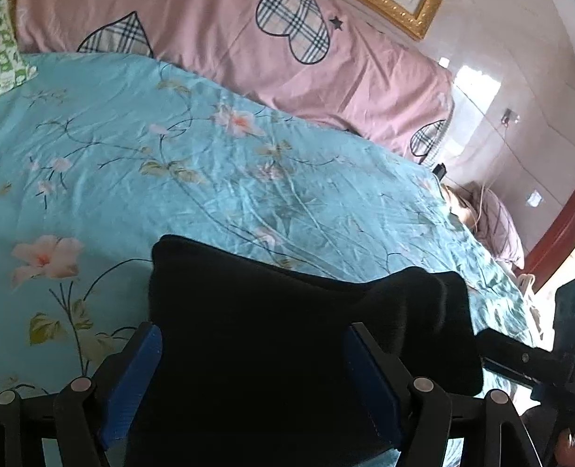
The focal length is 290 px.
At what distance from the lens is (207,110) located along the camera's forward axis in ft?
1.627

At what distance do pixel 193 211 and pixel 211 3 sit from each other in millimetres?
469

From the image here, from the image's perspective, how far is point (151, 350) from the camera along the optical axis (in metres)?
0.092

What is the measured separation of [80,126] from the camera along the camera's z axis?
1.017ft

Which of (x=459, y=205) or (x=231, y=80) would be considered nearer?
(x=231, y=80)

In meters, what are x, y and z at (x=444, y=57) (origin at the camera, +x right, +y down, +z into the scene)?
(0.650, -0.700, 0.869)

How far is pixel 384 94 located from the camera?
28.53 inches

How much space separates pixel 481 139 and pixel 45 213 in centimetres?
168.0

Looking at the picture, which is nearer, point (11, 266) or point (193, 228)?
point (11, 266)

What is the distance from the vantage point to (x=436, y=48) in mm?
833

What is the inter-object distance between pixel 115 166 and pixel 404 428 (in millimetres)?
355

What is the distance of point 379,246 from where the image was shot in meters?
0.402

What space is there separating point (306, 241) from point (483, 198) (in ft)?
5.035

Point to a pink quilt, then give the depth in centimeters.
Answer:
[212,18], 45.9 centimeters

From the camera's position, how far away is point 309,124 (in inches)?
26.23

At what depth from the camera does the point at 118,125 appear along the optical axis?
349 mm

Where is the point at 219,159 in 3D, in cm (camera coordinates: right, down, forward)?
(-9.9, -11.2, 41.1)

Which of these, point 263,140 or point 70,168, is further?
point 263,140

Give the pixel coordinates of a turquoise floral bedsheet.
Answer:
[118,159]
